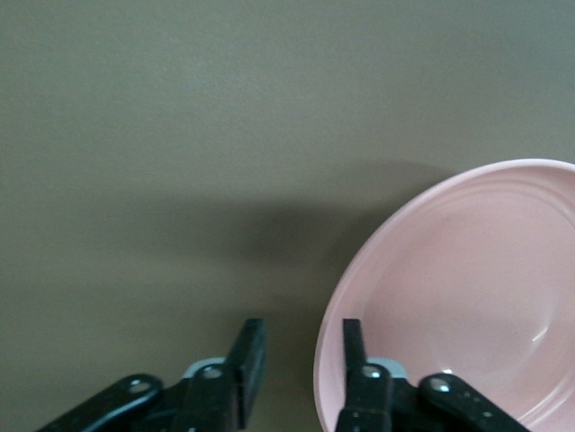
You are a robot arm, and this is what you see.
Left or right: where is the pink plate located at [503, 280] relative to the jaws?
right
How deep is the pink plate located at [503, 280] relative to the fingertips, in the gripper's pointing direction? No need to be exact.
6cm
